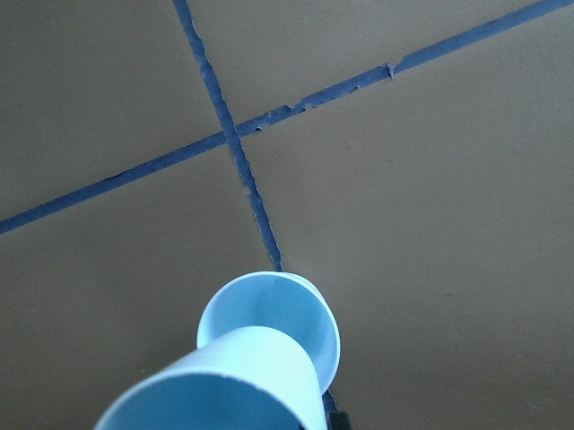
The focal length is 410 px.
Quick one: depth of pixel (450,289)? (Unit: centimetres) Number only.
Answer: 29.3
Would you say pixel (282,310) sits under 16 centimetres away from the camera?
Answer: no
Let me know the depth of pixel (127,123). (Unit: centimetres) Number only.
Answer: 32.2
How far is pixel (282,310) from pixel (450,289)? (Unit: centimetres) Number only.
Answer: 12.0
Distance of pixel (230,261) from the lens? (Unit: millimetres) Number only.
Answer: 311
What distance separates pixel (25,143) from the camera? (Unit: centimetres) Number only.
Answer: 33.1
